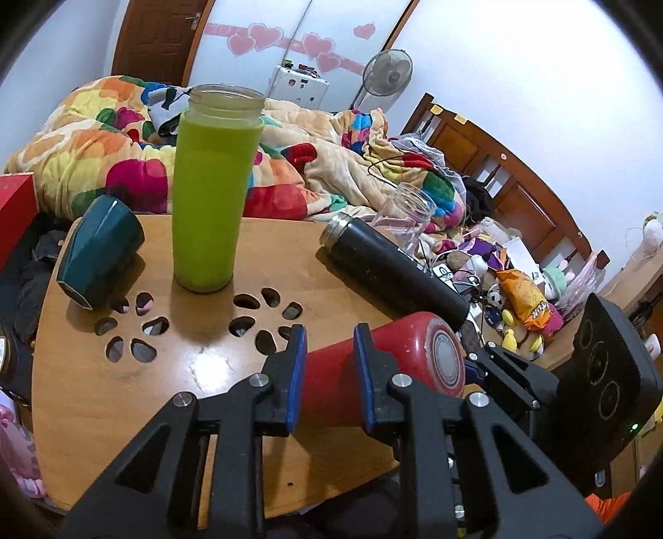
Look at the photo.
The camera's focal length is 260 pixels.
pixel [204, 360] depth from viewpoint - 19 cm
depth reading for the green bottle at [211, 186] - 16 cm
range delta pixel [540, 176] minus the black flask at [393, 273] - 58 cm
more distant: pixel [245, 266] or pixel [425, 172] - pixel [425, 172]
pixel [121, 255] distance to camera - 17 cm
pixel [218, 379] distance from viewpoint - 18 cm
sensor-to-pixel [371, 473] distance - 17 cm
